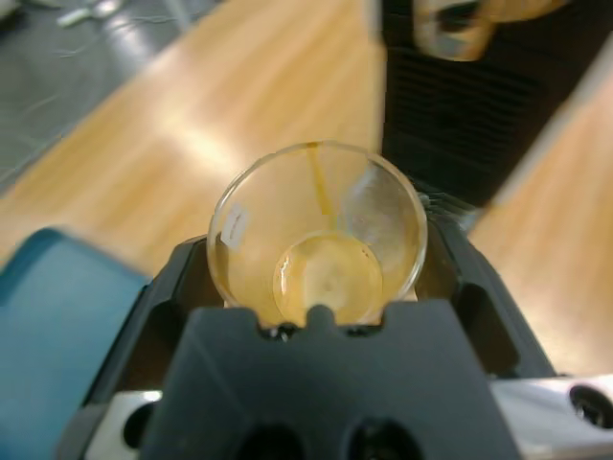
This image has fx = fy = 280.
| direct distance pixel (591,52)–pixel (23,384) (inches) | 15.3 |
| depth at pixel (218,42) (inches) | 13.7 |
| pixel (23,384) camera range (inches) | 8.4 |
